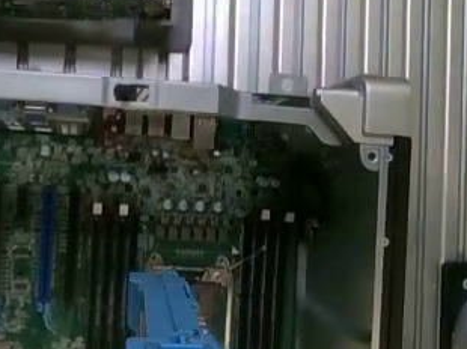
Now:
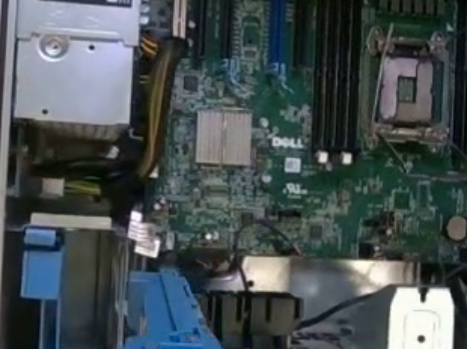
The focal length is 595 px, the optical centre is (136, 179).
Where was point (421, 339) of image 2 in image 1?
out of view
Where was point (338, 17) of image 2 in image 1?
[113, 246]
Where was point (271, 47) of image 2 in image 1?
[40, 282]
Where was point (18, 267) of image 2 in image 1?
out of view
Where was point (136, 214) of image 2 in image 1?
out of view
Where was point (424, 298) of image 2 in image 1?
out of view
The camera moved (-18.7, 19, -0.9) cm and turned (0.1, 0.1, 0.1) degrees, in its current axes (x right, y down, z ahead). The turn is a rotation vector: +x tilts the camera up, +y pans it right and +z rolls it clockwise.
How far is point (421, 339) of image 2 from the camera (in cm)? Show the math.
Same point in image 1: out of view, so can't triangulate
Depth ≈ 41.2 cm
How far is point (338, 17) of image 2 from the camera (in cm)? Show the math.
Same point in image 1: (113, 246)
Lens distortion: small
Without the rotation = (113, 246) rotated by (-0.1, -0.1, -0.1) degrees = (112, 247)
Parallax in y = 247 - 17 = 230 px
Pixels from centre = 247 - 179 = 68 px
Depth = (focal length * move down - pixels from centre * move ahead) / parallax = (595 * 19 - 68 * (-0.9)) / 230 = (11305 - (-61.2)) / 230 = 11366.2 / 230 = 49.4 cm
